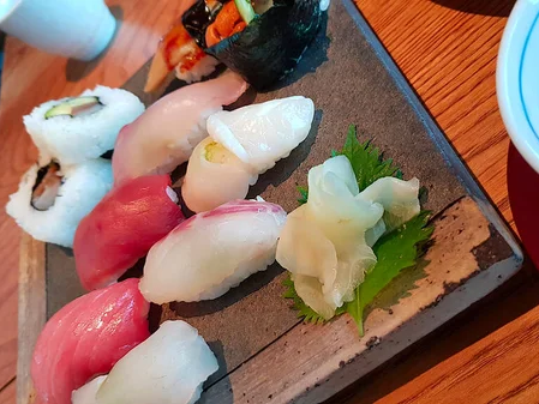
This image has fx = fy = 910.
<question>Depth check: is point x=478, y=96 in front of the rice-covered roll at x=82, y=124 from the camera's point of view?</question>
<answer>Yes</answer>
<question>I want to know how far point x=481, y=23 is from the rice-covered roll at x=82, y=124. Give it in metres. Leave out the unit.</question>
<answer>0.193</answer>
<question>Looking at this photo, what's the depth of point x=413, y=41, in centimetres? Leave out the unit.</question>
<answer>33.8</answer>
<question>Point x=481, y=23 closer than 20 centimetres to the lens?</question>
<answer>No</answer>
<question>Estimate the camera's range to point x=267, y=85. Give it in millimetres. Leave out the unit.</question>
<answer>366</answer>
